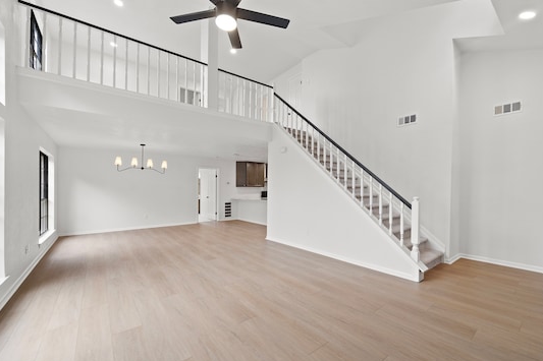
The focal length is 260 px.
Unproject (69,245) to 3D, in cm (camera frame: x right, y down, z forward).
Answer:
(-419, 137, 552)

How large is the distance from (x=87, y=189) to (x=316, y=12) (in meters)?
6.78

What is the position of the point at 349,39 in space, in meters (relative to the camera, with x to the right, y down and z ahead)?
(1.74, -3.10, 5.62)

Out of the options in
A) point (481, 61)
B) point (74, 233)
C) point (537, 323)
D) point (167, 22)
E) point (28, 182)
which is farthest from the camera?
point (74, 233)

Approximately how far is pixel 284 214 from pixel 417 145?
2.85m

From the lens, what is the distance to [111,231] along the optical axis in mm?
7052

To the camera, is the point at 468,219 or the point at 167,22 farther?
the point at 167,22

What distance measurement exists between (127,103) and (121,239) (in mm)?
3623

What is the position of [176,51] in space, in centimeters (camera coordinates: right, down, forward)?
(-248, -342, 697)

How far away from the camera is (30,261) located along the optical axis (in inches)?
153

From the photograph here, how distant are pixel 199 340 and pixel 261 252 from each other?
2.69 meters

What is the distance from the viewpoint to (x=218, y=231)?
704cm

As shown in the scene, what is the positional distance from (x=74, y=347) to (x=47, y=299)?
1.30 meters

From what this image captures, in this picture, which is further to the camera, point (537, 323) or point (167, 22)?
point (167, 22)

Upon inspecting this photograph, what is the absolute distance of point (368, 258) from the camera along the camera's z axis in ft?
12.9

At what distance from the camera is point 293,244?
5198 millimetres

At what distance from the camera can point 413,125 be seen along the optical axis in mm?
4637

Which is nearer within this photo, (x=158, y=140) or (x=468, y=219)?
(x=468, y=219)

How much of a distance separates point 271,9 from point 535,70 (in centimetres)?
417

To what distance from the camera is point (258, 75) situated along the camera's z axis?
8505 mm

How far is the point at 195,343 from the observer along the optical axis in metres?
2.10

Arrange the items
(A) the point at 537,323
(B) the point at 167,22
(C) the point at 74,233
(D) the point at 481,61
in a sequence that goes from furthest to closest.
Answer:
1. (C) the point at 74,233
2. (B) the point at 167,22
3. (D) the point at 481,61
4. (A) the point at 537,323

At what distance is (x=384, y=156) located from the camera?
16.6ft
